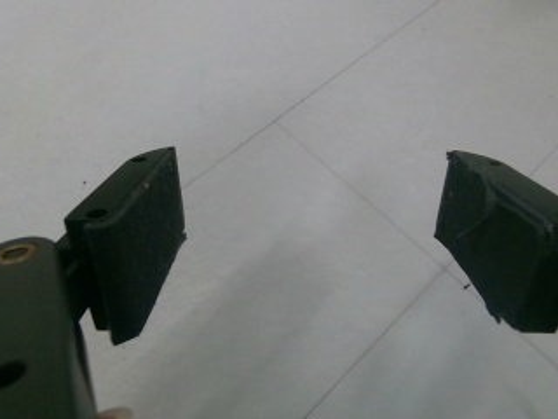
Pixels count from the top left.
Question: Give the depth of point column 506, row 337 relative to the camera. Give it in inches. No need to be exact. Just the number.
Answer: 5

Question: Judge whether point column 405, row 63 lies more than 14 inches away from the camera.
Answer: No

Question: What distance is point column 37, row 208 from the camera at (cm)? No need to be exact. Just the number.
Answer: 15

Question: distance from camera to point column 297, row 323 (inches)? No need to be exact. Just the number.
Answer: 5

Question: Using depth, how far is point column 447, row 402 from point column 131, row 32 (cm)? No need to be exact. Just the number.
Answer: 21

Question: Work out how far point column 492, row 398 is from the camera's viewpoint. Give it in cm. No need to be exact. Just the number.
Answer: 12

